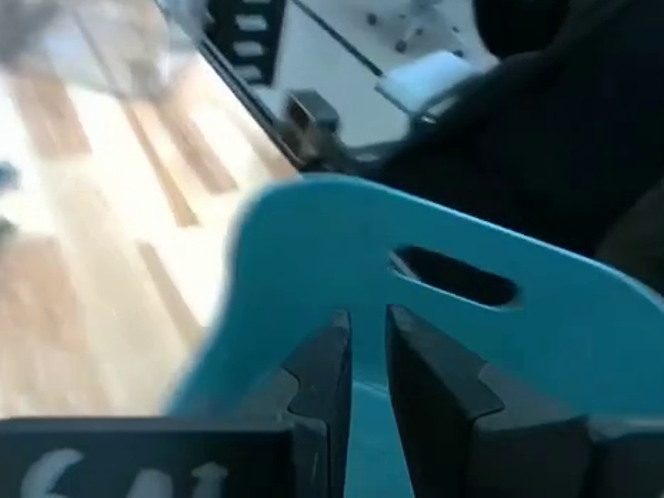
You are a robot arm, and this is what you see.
To aim at the teal bin located at 586,338, where should the TCP go, across and up or down? (Unit: meters) Use a full sentence. The alignment correction needed for the teal bin located at 586,338 in the gripper's own frame is 0.106m to the right and 0.053m down.
Is the teal bin located at 586,338 beyond where the jaws end up after a 0.05m advance along their pointing direction? Answer yes or no. Yes
